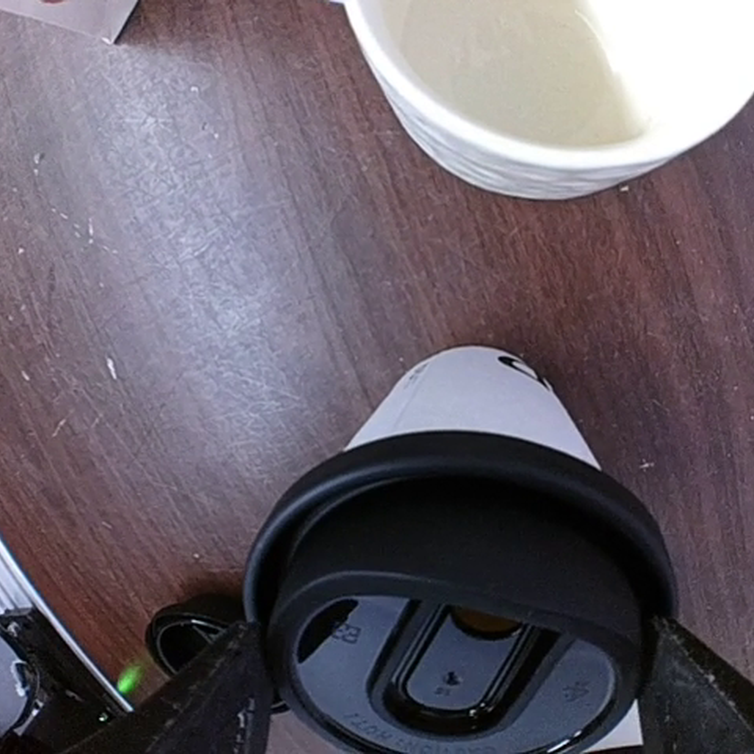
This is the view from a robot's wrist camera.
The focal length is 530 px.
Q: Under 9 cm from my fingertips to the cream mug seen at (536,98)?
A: No.
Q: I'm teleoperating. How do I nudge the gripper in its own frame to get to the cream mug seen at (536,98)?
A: Right: 2.8 cm, up: 10.7 cm and forward: 12.0 cm.
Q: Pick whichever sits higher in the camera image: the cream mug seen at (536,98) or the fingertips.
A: The cream mug seen at (536,98).
